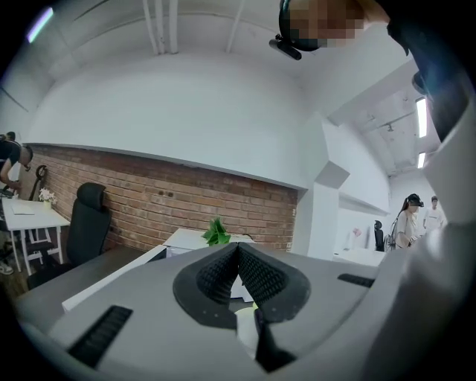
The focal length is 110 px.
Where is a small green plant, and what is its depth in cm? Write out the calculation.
Location: (216, 236)
Opposite edges: (206, 239), (224, 228)
Size in pixels = sqrt((224 - 206)**2 + (239 - 228)**2) = 21 px
Physical size ~ 9.6 cm
Distance = focal length * physical size / size in pixels = 110 * 9.6 / 21 = 50.3 cm
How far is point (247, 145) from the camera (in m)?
0.77
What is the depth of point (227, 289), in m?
0.08
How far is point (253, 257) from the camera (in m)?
0.08
